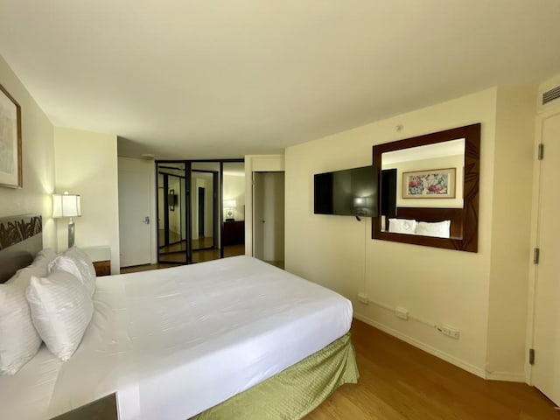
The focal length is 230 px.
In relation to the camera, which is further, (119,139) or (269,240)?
(269,240)

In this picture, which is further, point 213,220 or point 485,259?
point 213,220

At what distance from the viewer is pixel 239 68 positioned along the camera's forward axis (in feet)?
5.29

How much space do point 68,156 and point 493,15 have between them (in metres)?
4.26

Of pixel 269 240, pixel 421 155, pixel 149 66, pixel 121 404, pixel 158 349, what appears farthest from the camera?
pixel 269 240

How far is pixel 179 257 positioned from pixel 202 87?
14.6 ft

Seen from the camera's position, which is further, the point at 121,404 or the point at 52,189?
the point at 52,189

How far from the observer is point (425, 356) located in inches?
87.0

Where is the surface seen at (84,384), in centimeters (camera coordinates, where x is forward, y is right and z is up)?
(100, -84, -75)

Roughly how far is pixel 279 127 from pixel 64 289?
252 centimetres

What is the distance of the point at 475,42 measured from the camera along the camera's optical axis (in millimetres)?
1343

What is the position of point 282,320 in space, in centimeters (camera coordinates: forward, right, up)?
(150, 1, -72)

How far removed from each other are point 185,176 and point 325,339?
4.61 metres

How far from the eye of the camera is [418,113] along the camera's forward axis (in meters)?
2.33

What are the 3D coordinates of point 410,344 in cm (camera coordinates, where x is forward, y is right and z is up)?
(239, 135, -139)

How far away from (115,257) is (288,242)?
2644 millimetres

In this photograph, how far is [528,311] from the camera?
6.11 feet

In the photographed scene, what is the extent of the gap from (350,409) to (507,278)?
5.33ft

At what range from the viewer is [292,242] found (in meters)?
4.00

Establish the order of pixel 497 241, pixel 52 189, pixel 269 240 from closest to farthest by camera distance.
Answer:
pixel 497 241 → pixel 52 189 → pixel 269 240

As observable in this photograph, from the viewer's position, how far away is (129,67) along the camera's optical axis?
1597mm

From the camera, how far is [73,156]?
305cm

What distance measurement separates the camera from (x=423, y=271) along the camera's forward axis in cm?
230
